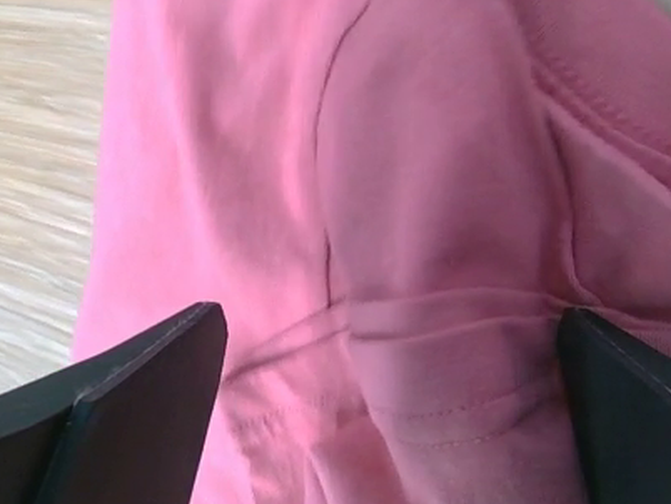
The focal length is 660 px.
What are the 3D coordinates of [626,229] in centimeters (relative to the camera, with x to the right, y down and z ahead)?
(5.8, -0.4, 12.6)

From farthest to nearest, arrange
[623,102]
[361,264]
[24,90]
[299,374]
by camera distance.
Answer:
[24,90] → [299,374] → [361,264] → [623,102]

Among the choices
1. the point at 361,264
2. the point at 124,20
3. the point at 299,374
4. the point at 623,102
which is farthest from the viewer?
the point at 124,20

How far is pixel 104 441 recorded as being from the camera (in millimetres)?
94

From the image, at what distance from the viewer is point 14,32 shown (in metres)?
0.23

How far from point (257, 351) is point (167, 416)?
6.2cm

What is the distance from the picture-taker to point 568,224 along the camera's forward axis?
13.2 cm

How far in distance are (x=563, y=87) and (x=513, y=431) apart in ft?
0.23

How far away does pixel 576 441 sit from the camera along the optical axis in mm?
130

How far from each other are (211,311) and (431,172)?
0.06 metres

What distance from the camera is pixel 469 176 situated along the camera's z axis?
132mm

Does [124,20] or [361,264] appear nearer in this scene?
[361,264]

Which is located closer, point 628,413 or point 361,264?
point 628,413

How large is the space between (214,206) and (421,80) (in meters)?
0.07

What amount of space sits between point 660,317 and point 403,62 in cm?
7.5

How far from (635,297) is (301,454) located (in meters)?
0.10

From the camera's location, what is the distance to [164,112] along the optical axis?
18.6 cm

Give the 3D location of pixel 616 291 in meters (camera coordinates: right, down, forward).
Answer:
(0.058, 0.008, 0.130)

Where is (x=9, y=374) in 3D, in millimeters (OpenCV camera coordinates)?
(-138, 52, 292)

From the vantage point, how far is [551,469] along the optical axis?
129 mm

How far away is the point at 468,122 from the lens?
0.13m

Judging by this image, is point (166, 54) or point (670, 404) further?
point (166, 54)

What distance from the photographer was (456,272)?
5.40 inches
